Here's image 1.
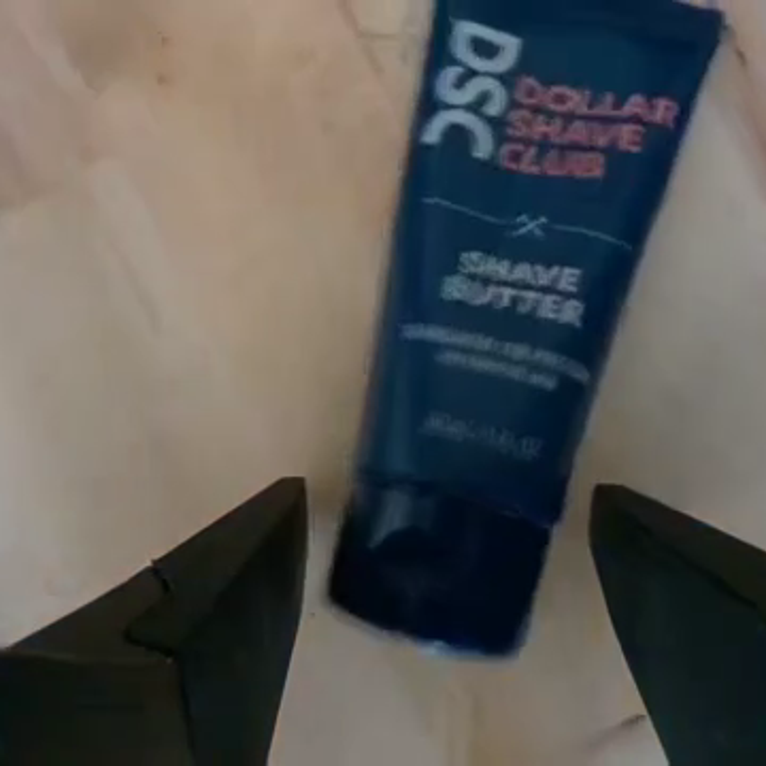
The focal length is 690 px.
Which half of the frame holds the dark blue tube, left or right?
right
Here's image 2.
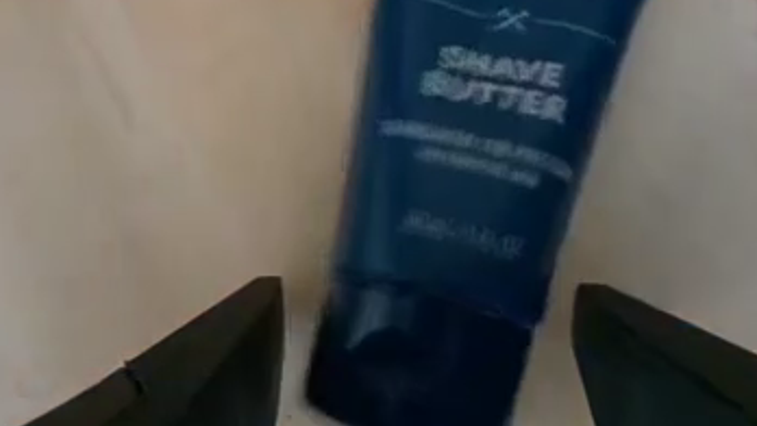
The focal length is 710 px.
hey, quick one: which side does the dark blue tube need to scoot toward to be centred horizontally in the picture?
left
